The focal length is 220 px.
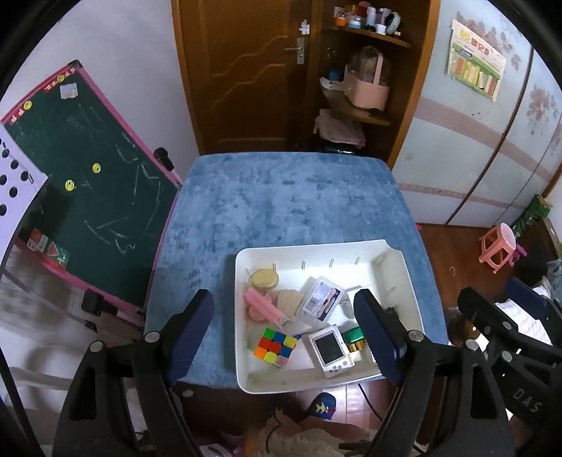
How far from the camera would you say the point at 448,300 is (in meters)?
1.02

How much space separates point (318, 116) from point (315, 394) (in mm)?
1576

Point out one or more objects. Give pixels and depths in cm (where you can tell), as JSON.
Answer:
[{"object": "blue label", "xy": [321, 297], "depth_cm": 37.4}, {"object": "chalkboard", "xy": [81, 172]}, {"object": "gold-lidded jar", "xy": [264, 278], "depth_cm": 40.6}, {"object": "white tray", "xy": [404, 271], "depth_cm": 35.2}, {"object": "blue-covered table", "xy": [281, 204], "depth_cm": 54.1}, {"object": "white handheld game console", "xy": [332, 350], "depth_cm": 32.7}]

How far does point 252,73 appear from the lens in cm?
109.1

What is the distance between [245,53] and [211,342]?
1458 millimetres

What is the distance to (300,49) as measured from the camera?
0.94m

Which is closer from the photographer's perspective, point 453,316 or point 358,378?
point 358,378

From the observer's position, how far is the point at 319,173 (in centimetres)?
61.2

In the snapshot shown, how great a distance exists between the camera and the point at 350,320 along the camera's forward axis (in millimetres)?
380

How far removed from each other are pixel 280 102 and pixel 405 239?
1255mm

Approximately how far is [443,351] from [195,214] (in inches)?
21.78

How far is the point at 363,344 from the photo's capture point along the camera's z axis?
0.33 meters

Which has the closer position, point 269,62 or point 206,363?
point 206,363

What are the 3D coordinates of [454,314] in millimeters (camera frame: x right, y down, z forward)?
(616, 282, 546)

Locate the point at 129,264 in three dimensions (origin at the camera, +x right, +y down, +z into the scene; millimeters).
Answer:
(-428, 81, 495)

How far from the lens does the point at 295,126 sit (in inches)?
56.62

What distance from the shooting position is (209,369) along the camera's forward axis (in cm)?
32.1

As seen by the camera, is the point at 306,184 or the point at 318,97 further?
the point at 318,97
